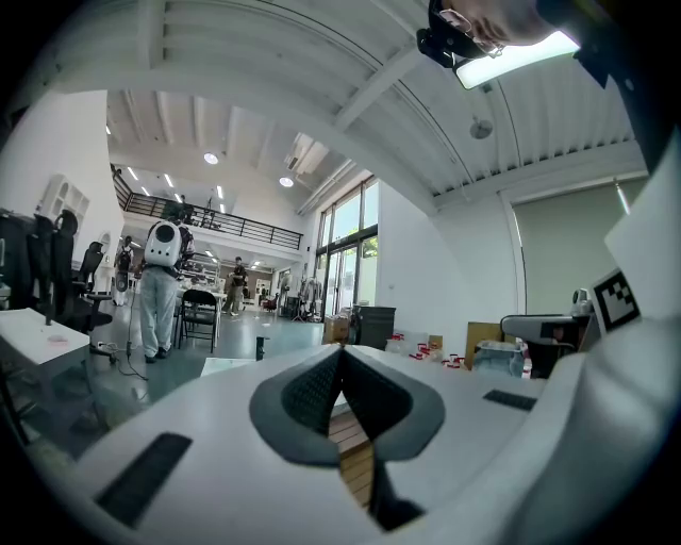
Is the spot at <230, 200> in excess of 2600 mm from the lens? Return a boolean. True
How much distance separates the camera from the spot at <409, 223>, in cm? Approximately 268.2 cm
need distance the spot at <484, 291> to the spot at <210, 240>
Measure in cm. Approximately 707.7 cm
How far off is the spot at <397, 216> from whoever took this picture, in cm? Approximately 292.8 cm
